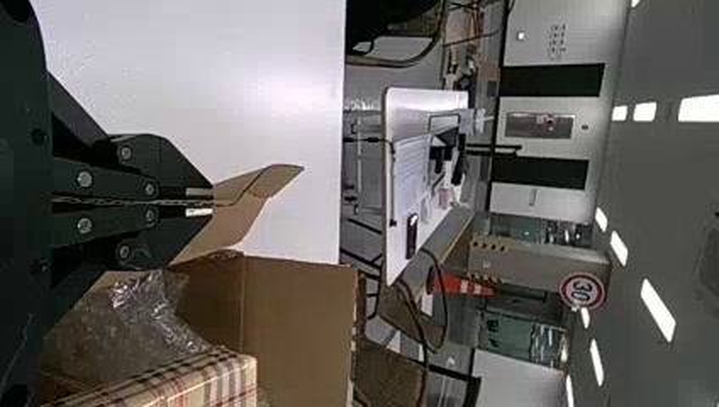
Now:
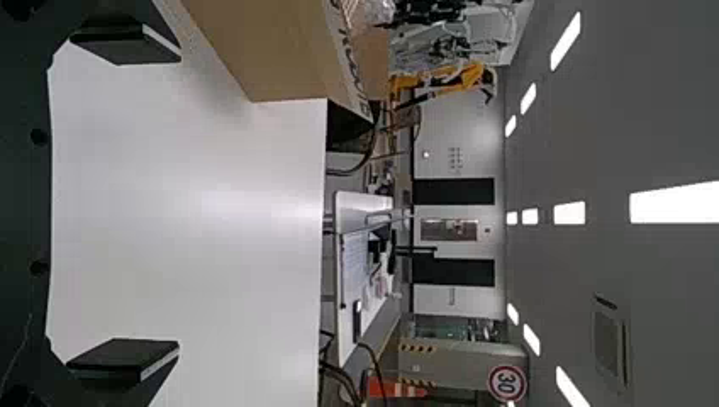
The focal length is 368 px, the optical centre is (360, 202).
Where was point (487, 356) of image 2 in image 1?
[564, 260]
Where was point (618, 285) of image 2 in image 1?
out of view
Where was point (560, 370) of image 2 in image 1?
[647, 283]
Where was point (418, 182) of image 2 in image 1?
[507, 70]
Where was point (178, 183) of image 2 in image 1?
out of view
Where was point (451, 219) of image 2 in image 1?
[543, 113]
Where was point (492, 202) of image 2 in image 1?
[597, 94]
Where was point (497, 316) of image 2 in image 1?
[582, 220]
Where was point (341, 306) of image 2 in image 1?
[391, 223]
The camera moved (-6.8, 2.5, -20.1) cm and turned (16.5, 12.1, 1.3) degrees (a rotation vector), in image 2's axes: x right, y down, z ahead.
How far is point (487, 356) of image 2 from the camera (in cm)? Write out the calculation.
Match in image 1: (564, 260)
Lens distortion: small
With the camera's turn undone = (564, 260) rotated by (-16.5, -12.1, -1.3) degrees = (486, 362)
Parallax in y = 362 - 356 = 6 px, too small to triangulate
Depth by eye ≈ 747.5 cm
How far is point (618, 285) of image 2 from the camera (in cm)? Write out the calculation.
Match in image 1: out of view, so can't triangulate
Depth by eye ≈ 360.3 cm
